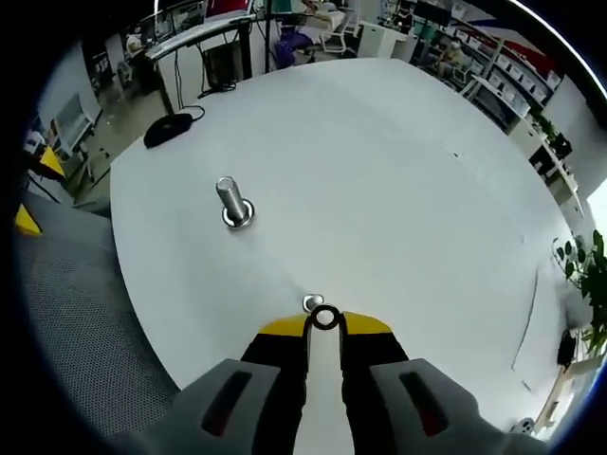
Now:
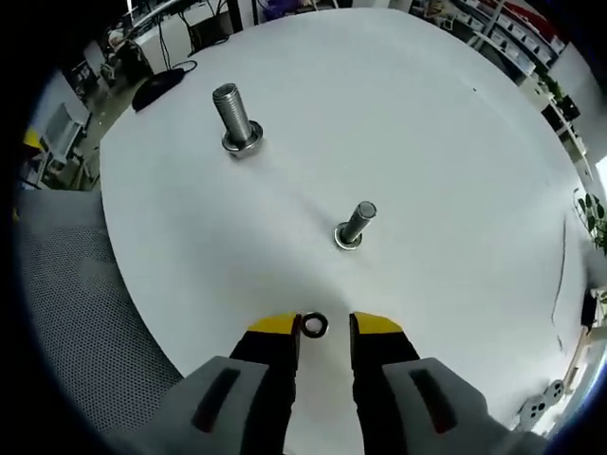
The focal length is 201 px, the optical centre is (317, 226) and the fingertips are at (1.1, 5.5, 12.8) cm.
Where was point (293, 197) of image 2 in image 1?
[275, 270]
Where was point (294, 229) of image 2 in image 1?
[274, 295]
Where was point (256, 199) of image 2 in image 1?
[246, 267]
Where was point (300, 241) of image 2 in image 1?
[278, 303]
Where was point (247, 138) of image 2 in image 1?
[242, 217]
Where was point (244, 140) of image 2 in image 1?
[240, 219]
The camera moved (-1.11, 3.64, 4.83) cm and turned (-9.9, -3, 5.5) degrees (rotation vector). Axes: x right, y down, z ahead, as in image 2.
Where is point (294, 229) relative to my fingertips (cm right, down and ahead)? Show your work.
Match in image 1: (274, 295)
Lens distortion: too large to triangulate
Depth ~ 14.5 cm
Right of the camera = (x - centre x) * depth / focal length = (294 - 317) * 14.5 / 201 = -1.7 cm
Down from the camera = (y - centre y) * depth / focal length = (229 - 226) * 14.5 / 201 = 0.2 cm
Offset = (right, down, depth) - fingertips = (-1.7, 0.2, 14.5) - (1.1, 5.5, 12.8) = (-2.8, -5.3, 1.7) cm
If I closed now, would that point be between the fingertips? no
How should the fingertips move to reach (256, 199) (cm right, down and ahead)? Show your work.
Match in image 1: (246, 267)
Lens distortion: too large to triangulate
Depth ~ 15.1 cm
Right of the camera ~ -4.8 cm
Down from the camera ~ -2.1 cm
Offset = (right, down, depth) - fingertips = (-4.8, -2.1, 15.1) - (1.1, 5.5, 12.8) = (-5.9, -7.6, 2.3) cm
If I closed now, would that point be between the fingertips? no
